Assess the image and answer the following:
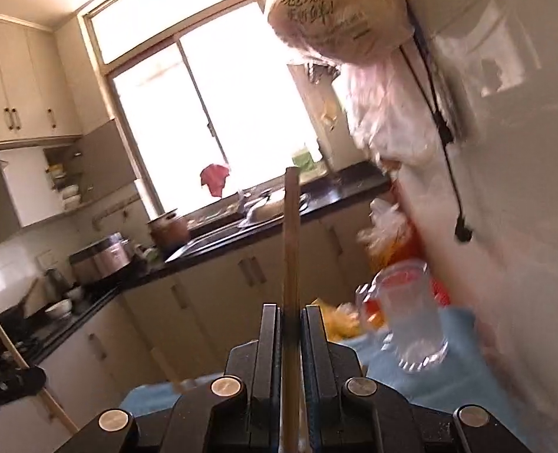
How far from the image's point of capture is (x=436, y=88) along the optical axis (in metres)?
0.528

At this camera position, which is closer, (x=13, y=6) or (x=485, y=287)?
(x=485, y=287)

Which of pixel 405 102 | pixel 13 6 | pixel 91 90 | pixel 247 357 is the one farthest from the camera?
pixel 91 90

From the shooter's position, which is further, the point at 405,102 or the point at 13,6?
the point at 13,6

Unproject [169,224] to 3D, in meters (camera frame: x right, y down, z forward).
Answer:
(-0.618, -0.012, 1.992)

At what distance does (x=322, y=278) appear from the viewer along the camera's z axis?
62.55 inches

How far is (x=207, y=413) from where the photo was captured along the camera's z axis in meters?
0.071

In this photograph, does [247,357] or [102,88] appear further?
[102,88]

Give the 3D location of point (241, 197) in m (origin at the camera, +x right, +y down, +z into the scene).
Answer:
(-0.218, -0.170, 2.085)

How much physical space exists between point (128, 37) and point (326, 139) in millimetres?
1516

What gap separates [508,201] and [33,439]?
148.5 centimetres

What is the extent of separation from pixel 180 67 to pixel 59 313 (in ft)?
5.233

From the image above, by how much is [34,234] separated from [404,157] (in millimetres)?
2148

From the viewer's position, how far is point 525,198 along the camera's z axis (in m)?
0.392

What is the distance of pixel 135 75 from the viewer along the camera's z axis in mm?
2109

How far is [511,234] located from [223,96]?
6.296 ft

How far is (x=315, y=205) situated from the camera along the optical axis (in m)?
1.580

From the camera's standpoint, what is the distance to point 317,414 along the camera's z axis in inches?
2.96

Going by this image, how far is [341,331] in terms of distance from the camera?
93.2cm

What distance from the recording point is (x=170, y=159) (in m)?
2.201

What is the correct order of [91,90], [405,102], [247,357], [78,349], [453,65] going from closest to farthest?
1. [247,357]
2. [453,65]
3. [405,102]
4. [78,349]
5. [91,90]

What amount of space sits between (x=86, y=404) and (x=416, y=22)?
5.379 feet

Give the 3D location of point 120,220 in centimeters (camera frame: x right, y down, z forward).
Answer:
(-104.0, -3.6, 221.7)
